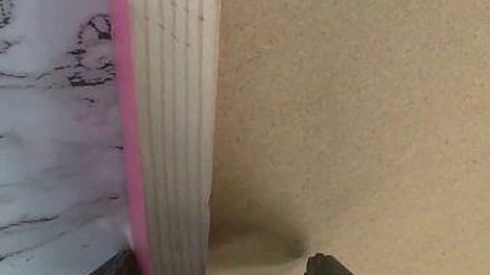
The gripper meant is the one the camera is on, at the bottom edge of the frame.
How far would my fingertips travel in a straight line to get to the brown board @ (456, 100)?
2.9 inches

